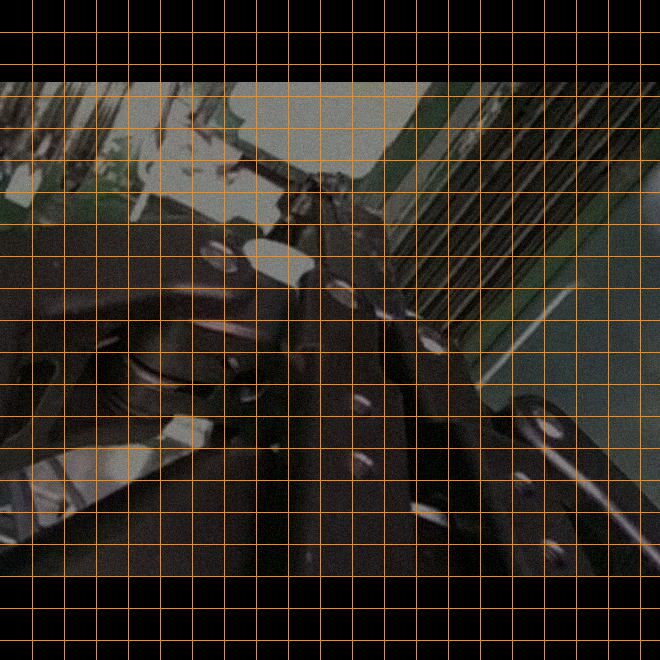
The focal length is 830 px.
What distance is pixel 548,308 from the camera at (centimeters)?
25.6 cm
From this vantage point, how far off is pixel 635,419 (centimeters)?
20.7 cm
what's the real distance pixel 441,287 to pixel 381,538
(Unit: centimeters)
18.4 cm
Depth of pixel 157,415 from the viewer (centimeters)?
11.4 cm
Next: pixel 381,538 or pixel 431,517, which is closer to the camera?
pixel 381,538
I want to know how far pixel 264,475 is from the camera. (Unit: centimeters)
9.0 cm
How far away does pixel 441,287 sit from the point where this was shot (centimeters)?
25.7 cm
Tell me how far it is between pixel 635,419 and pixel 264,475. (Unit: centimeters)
14.3 cm
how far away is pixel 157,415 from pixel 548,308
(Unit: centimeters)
16.9 cm
